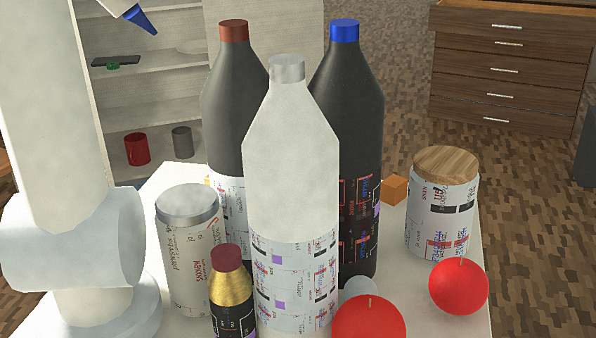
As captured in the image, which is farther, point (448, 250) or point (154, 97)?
point (154, 97)

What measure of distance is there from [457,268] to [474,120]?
2044 millimetres

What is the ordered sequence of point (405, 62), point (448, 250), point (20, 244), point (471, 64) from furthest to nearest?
point (405, 62), point (471, 64), point (448, 250), point (20, 244)

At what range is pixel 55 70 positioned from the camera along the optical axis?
0.452 meters

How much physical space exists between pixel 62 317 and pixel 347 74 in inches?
15.51

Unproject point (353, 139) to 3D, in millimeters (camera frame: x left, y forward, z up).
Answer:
(-57, 556, 31)

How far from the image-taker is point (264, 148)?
0.454 metres

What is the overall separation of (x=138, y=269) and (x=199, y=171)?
1.165 ft

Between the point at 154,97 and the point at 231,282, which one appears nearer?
the point at 231,282

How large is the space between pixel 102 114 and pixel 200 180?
42.78 inches

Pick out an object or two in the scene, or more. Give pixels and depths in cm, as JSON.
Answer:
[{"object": "jar", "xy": [441, 202], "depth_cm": 64.4}, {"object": "bottle", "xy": [292, 207], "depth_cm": 46.8}]

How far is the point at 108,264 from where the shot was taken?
1.687ft

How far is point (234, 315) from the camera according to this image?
0.542 m

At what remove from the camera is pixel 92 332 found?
0.563 metres

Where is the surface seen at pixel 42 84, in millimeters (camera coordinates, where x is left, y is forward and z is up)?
(212, 449, 70)

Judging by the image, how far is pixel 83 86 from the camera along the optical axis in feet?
1.598

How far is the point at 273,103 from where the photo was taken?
0.451 meters

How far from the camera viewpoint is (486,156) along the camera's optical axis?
2262mm
